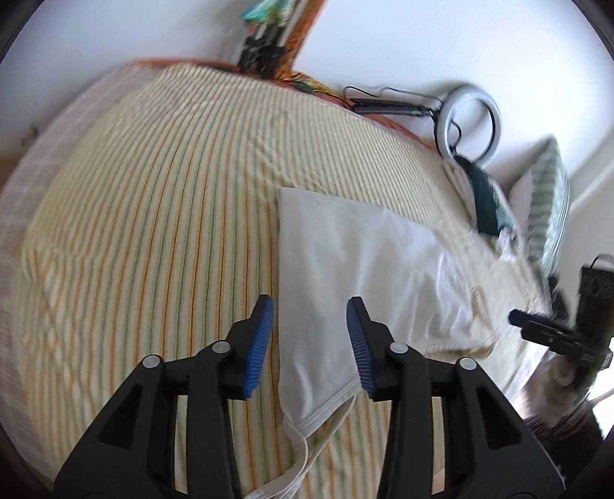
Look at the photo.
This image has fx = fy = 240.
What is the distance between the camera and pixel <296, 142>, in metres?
The depth is 0.269 metres.
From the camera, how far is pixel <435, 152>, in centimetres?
Pixel <435, 152> sits about 51.2 centimetres away.
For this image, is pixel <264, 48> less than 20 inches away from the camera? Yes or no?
Yes.
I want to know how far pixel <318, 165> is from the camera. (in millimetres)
The camera is 262 millimetres from pixel <318, 165>.
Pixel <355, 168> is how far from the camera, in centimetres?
Depth: 29.2 centimetres.
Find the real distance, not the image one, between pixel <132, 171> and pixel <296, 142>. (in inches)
Around 7.5 inches, point to point.
